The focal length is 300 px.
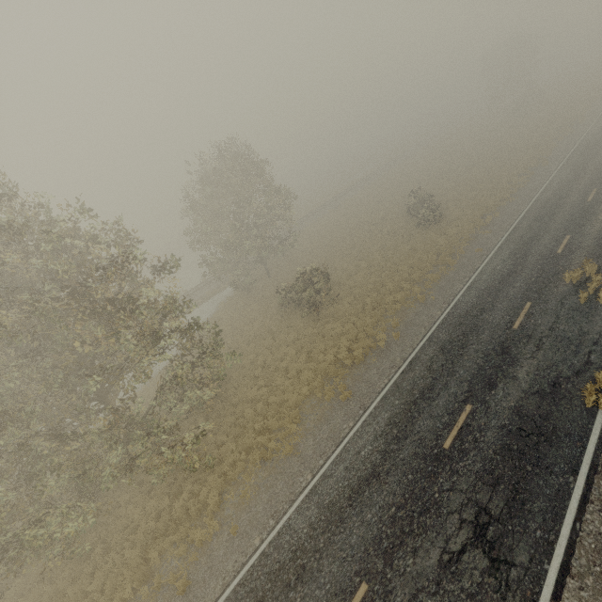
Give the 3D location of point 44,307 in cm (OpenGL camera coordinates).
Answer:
(-905, -22, -1063)

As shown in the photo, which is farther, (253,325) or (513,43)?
(513,43)

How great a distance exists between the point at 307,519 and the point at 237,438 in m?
6.36

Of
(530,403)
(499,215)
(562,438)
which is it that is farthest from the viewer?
(499,215)

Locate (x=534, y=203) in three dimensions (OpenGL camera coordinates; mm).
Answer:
(19002, 7914, -24469)

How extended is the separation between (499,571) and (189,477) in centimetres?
1316

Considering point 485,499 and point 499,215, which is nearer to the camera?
point 485,499

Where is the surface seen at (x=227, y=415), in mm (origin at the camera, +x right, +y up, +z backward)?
(-4416, -6834, -18000)

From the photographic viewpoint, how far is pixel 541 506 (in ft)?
29.9

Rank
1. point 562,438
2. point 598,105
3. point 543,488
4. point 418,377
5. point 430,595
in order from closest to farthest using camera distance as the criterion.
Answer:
point 430,595 → point 543,488 → point 562,438 → point 418,377 → point 598,105

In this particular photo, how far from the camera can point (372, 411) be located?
46.4 feet

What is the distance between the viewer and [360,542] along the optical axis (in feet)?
32.9

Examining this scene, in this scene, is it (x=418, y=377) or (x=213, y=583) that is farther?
(x=418, y=377)

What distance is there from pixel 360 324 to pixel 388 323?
1.77 metres

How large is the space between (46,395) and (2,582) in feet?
31.4

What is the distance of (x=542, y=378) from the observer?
12258mm

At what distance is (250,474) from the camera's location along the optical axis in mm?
14039

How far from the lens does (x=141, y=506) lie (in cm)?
1487

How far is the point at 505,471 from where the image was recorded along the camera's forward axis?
10.1m
